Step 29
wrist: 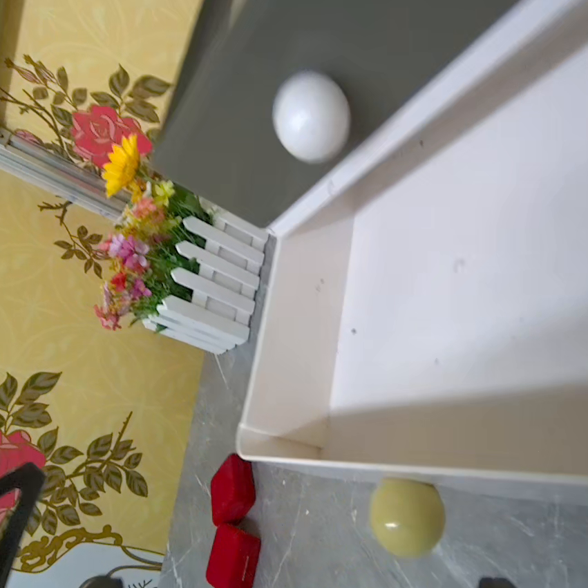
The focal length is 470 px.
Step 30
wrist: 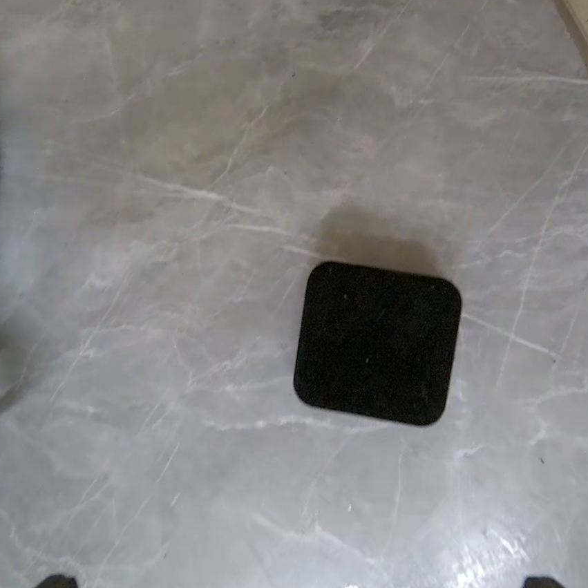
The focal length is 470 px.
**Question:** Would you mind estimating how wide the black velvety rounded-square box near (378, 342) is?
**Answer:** 5.7 cm

